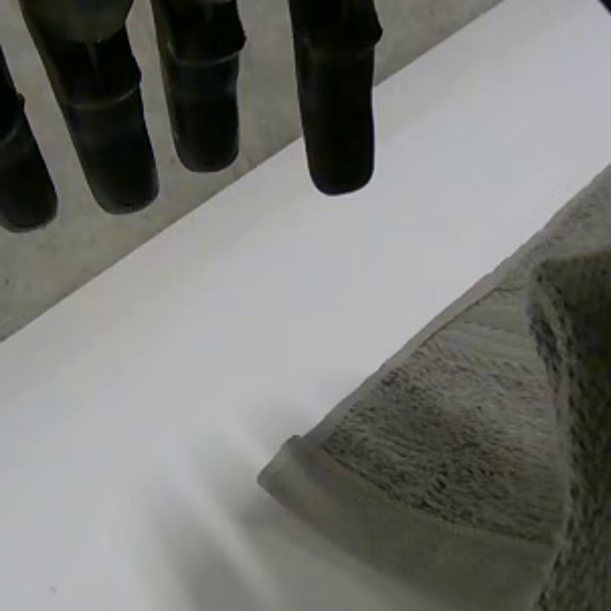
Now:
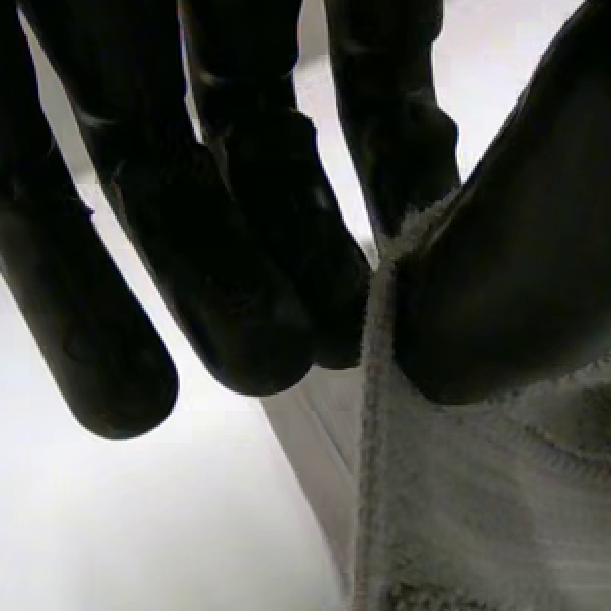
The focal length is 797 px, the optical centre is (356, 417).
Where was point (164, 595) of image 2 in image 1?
out of view
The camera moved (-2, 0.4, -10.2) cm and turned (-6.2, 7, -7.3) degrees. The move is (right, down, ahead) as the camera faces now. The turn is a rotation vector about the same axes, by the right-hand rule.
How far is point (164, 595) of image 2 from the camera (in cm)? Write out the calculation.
In image 1: out of view, so can't triangulate
Depth ~ 27.0 cm
